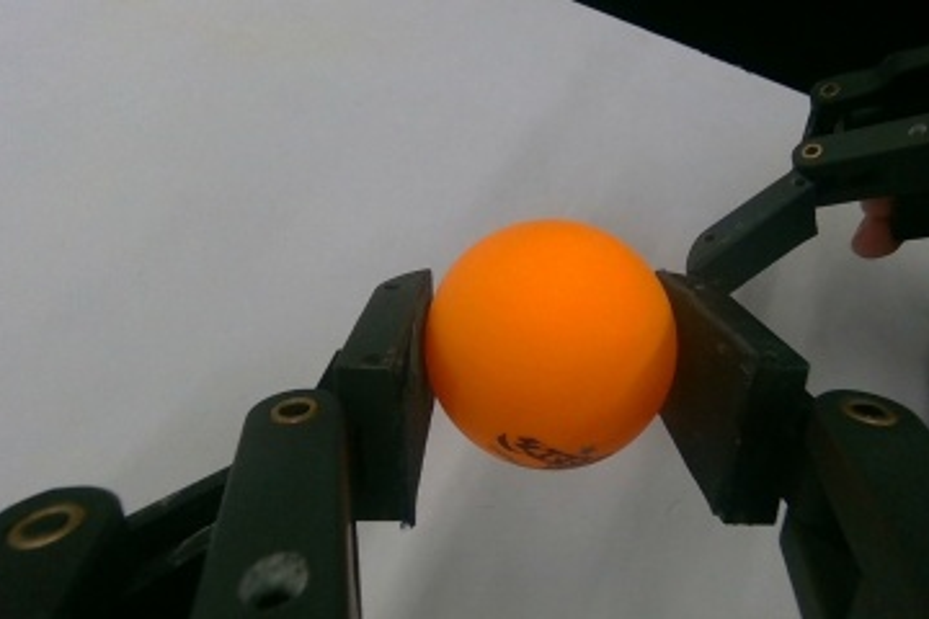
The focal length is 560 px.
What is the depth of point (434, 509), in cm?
15.6
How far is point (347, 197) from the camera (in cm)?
21.2
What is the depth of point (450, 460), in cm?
16.4
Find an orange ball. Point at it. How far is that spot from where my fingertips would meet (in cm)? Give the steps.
Where the fingertips would meet: at (535, 319), depth ≈ 11.2 cm
Orange ball: at (550, 359), depth ≈ 6.8 cm
Forward = object depth - fingertip depth = 6.8 - 11.2 = -4.4 cm
Right of the fingertips ≈ -0.2 cm
Down from the fingertips ≈ 0.4 cm
Distance = √(forward² + right² + down²) = √((-4.4)² + (-0.2)² + 0.4²) = 4.4 cm
